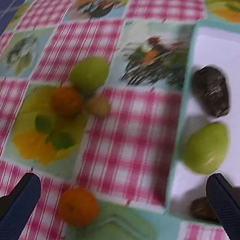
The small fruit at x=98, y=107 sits 20.9 centimetres from the camera.
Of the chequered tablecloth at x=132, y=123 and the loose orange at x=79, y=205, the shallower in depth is the loose orange.
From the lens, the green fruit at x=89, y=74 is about 21.6 centimetres away.
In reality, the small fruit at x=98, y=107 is 2.7 centimetres wide.
